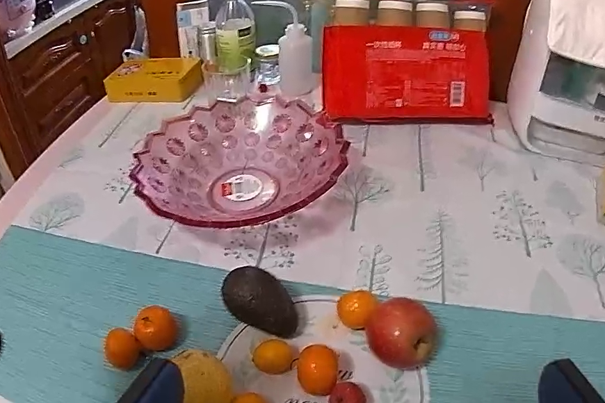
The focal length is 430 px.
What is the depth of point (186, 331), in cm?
39.9
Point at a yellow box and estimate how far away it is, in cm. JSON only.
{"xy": [153, 80], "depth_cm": 68.0}
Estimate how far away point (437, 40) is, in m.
0.61
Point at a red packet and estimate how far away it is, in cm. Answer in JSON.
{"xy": [407, 83], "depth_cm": 63.9}
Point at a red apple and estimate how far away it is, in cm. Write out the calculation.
Pixel: (400, 333)
Endpoints: (366, 323), (438, 343)
Span in the image = sqrt((438 - 366)^2 + (343 - 323)^2) = 75 px
Physical span: about 6.9 cm
Distance = focal length * physical span / span in the image = 430 * 6.9 / 75 = 39.6 cm
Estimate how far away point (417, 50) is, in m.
0.62
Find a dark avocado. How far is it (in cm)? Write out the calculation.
Pixel: (259, 300)
Endpoints: (223, 281), (300, 319)
Span in the image = sqrt((300 - 223)^2 + (319 - 281)^2) = 86 px
Physical span: about 8.2 cm
Distance = focal length * physical span / span in the image = 430 * 8.2 / 86 = 41.0 cm
